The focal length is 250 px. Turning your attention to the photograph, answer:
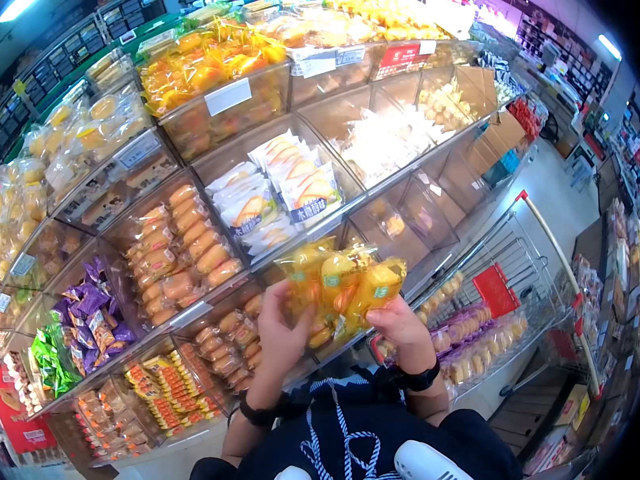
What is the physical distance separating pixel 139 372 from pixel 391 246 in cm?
102.8

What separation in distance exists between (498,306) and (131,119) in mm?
1380

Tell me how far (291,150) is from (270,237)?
0.756 ft

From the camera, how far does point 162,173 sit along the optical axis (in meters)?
0.470

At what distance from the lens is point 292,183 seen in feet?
1.771

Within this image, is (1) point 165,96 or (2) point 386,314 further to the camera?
(1) point 165,96

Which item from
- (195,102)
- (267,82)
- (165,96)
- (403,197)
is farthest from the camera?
(403,197)

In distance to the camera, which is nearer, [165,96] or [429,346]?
[429,346]

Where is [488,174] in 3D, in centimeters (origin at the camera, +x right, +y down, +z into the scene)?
(90.1, -34.7, 105.0)

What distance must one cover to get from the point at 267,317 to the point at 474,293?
108.4cm

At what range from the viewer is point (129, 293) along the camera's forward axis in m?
0.468

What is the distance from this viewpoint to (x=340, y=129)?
0.781m

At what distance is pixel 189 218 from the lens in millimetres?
491

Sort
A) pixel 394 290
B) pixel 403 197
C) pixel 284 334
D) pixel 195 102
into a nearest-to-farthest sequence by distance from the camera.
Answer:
pixel 394 290, pixel 284 334, pixel 195 102, pixel 403 197

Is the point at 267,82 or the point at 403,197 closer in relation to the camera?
the point at 267,82

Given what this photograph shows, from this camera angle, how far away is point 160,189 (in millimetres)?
506

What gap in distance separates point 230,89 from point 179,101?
0.325 feet

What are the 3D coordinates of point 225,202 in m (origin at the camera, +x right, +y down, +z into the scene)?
(-0.207, -0.085, 0.514)

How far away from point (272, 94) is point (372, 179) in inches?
13.05

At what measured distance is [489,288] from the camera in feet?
2.909

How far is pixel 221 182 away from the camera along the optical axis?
551 mm

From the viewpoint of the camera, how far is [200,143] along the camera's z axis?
1.604ft

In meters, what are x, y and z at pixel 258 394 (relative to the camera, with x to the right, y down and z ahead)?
(-0.078, 0.206, 0.273)
